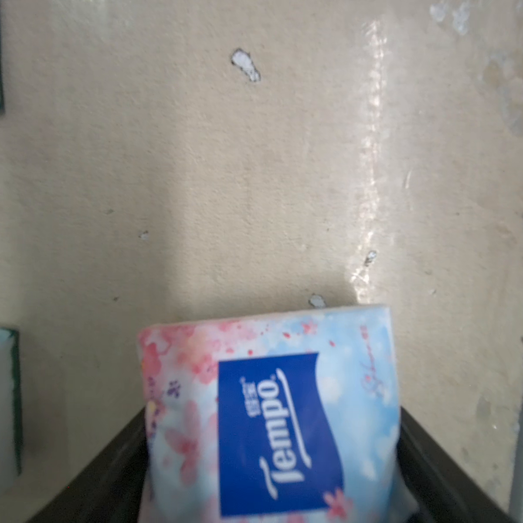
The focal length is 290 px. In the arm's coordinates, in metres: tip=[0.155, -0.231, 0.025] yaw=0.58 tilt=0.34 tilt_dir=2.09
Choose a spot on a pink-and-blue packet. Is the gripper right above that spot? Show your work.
Pink-and-blue packet: at (263, 408)
Going straight down, the gripper lands at: (275, 418)
Gap right in the picture ≈ -0.003 m
Gap up in the picture ≈ 0.021 m
Picture right, in the arm's axes = (cos(yaw), sin(yaw)) = (cos(0.58), sin(0.58)) = (0.836, 0.548)
Picture up, in the arm's axes = (-sin(yaw), cos(yaw)) = (-0.548, 0.836)
Move = gap right × picture right + gap up × picture up = -0.003 × (0.836, 0.548) + 0.021 × (-0.548, 0.836) = (-0.014, 0.016) m
Target = tip + move = (0.155, -0.231) + (-0.014, 0.016) = (0.141, -0.215) m
Length of the move = √((-0.014)² + 0.016²) = 0.021 m
Lined up (within 0.02 m)? 0.021 ≥ 0.02, so no
